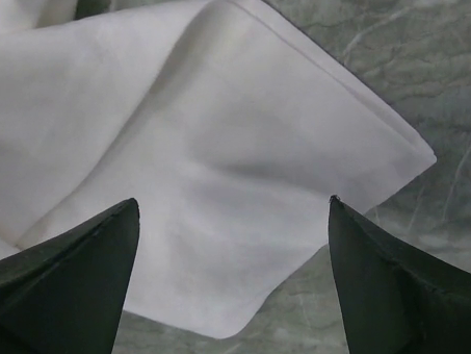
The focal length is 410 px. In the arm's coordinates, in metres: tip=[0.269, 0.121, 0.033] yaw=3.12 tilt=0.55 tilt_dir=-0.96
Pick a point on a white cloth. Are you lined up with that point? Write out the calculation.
White cloth: at (200, 109)
Spot straight below the gripper: (255, 181)
Gap right in the image ≈ -0.024 m
Gap up in the image ≈ 0.028 m
Image right, in the arm's axes = (cos(yaw), sin(yaw)) = (cos(3.12), sin(3.12)) = (-1.000, 0.022)
Image up, in the arm's axes = (-sin(yaw), cos(yaw)) = (-0.022, -1.000)
Move = gap right × image right + gap up × image up = -0.024 × (-1.000, 0.022) + 0.028 × (-0.022, -1.000) = (0.023, -0.029) m
Goal = tip + move = (0.269, 0.121) + (0.023, -0.029) = (0.292, 0.092) m
Length of the move = √(0.023² + (-0.029)²) = 0.037 m
Lined up (within 0.02 m)? 0.037 ≥ 0.02, so no
